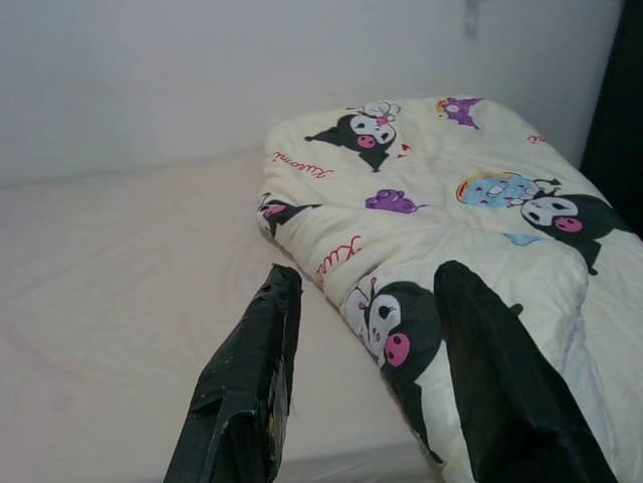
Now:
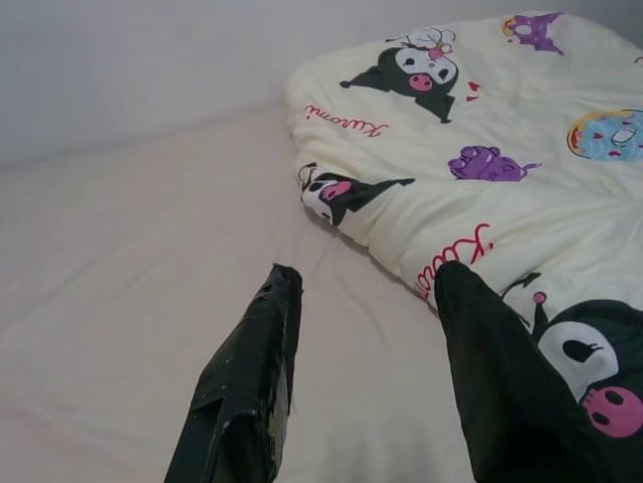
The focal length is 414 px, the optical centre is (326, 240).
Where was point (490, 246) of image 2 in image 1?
[359, 250]
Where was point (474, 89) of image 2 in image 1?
[405, 149]
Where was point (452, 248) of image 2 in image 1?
[336, 251]
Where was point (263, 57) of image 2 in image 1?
[255, 114]
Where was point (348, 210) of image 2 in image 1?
[277, 224]
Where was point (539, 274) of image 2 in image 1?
[377, 267]
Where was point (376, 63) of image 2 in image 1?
[335, 125]
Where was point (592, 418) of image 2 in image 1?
[388, 355]
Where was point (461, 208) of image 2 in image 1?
[347, 225]
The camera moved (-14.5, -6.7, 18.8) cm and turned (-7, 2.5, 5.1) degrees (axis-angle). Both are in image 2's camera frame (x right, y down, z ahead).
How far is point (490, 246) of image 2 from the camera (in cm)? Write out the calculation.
In image 1: (359, 250)
Lens distortion: small
Corrected for the turn = (359, 250) rotated by (7, -2.5, -5.1) degrees = (339, 197)
Shift in x = 339 - 490 = -151 px
Pixels from centre = 339 - 326 = 13 px
Depth = (focal length × move right - pixels from centre × move ahead) / shift = (414 × (-14.5) - 13 × 18.8) / (-151) = (-6003 - 244.4) / (-151) = -6247.4 / (-151) = 41.4 cm
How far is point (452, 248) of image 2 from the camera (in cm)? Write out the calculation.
In image 1: (336, 251)
Lens distortion: small
Corrected for the turn = (336, 251) rotated by (7, -2.5, -5.1) degrees = (317, 200)
Shift in x = 317 - 452 = -135 px
Pixels from centre = 317 - 326 = -9 px
Depth = (focal length × move right - pixels from centre × move ahead) / shift = (414 × (-14.5) - (-9) × 18.8) / (-135) = (-6003 - (-169.2)) / (-135) = -5833.8 / (-135) = 43.2 cm
